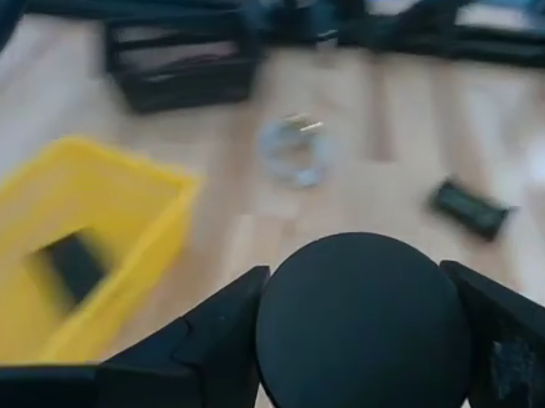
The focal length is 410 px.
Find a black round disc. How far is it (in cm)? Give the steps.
Position in the image: (364, 338)
Edges: (256, 331), (469, 331)
Size in the image = 469 - 256 = 213 px
Physical size ~ 4.3 cm
Depth = focal length * physical size / size in the image = 410 * 4.3 / 213 = 8.3 cm
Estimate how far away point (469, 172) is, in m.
0.386
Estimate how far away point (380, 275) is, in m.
0.086
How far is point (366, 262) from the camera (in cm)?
8.8
